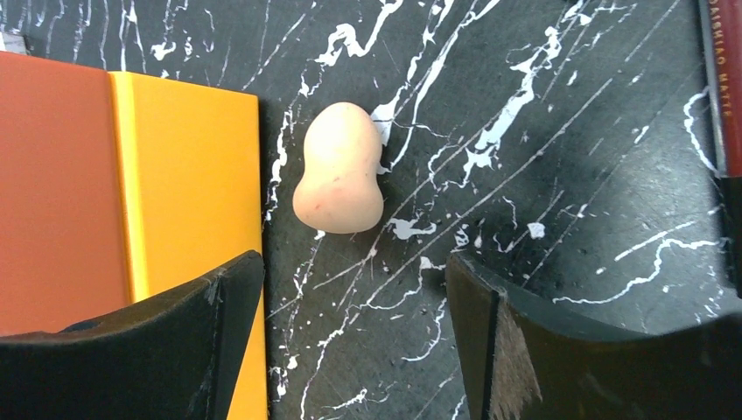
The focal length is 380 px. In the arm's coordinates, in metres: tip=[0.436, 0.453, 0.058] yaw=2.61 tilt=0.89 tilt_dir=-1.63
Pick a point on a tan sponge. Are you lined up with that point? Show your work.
Tan sponge: at (339, 168)
Where the gripper would land if it went straight down: (389, 244)
Offset right in the image ~ -0.006 m
Offset up in the image ~ 0.035 m
Image right, in the arm's axes = (cos(yaw), sin(yaw)) = (cos(2.61), sin(2.61)) = (-0.862, 0.507)
Image up, in the arm's axes = (-sin(yaw), cos(yaw)) = (-0.507, -0.862)
Move = offset right * image right + offset up * image up = -0.006 * (-0.862, 0.507) + 0.035 * (-0.507, -0.862) = (-0.013, -0.033) m
Goal = tip + move = (0.436, 0.453) + (-0.013, -0.033) = (0.423, 0.420) m
Distance to move = sqrt((-0.013)**2 + (-0.033)**2) = 0.035 m
Lined up (within 0.02 m)? 0.035 >= 0.02, so no
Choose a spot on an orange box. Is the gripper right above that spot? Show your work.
Orange box: at (184, 175)
Where the gripper would land if it went straight down: (389, 244)
Offset right in the image ~ -0.069 m
Offset up in the image ~ 0.033 m
Image right, in the arm's axes = (cos(yaw), sin(yaw)) = (cos(2.61), sin(2.61)) = (-0.862, 0.507)
Image up, in the arm's axes = (-sin(yaw), cos(yaw)) = (-0.507, -0.862)
Move = offset right * image right + offset up * image up = -0.069 * (-0.862, 0.507) + 0.033 * (-0.507, -0.862) = (0.043, -0.063) m
Goal = tip + move = (0.436, 0.453) + (0.043, -0.063) = (0.479, 0.390) m
Distance to move = sqrt(0.043**2 + (-0.063)**2) = 0.076 m
Lined up (within 0.02 m)? 0.076 >= 0.02, so no
